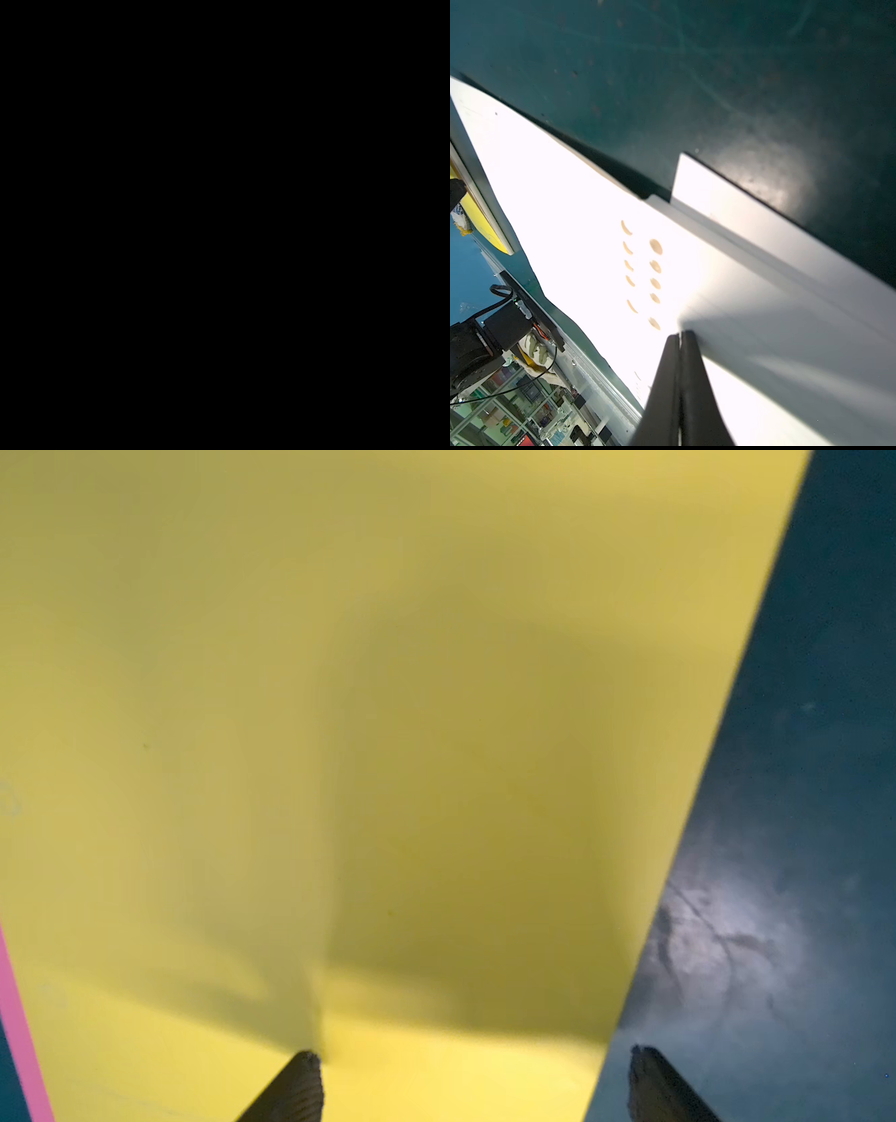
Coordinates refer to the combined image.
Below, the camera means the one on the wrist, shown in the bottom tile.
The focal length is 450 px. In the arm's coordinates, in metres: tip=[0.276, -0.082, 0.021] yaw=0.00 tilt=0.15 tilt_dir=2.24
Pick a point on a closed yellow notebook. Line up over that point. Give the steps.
Closed yellow notebook: at (257, 713)
Going straight down, the gripper lands at: (482, 1005)
Error right in the image: about -0.043 m
Error up in the image: about 0.063 m
Image right, in the arm's axes = (cos(yaw), sin(yaw)) = (cos(0.00), sin(0.00)) = (1.000, 0.000)
Image up, in the arm's axes = (-sin(yaw), cos(yaw)) = (0.000, 1.000)
Move = error right * image right + error up * image up = -0.043 * (1.000, 0.000) + 0.063 * (0.000, 1.000) = (-0.043, 0.063) m
New position = tip + move = (0.276, -0.082) + (-0.043, 0.063) = (0.233, -0.019) m
Distance to move = sqrt((-0.043)^2 + 0.063^2) = 0.076 m
Lined up before moving (within 0.02 m)? 0.076 >= 0.02, so no
